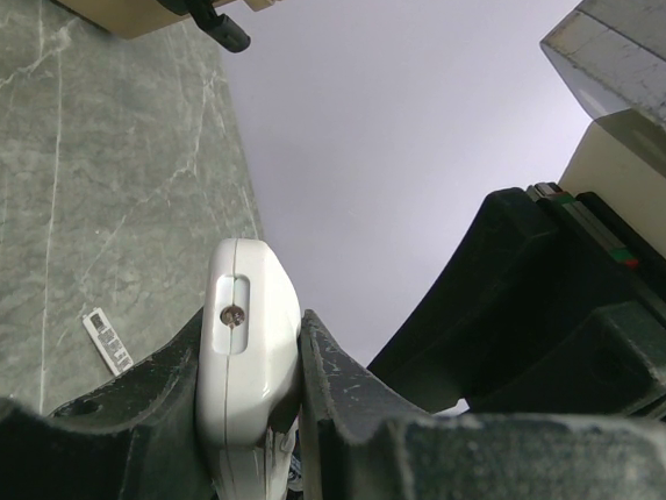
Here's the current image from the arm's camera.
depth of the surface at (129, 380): 86 millimeters
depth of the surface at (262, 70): 810 millimeters
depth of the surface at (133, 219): 462 millimeters
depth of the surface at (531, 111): 723 millimeters
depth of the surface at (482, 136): 739 millimeters
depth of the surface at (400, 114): 764 millimeters
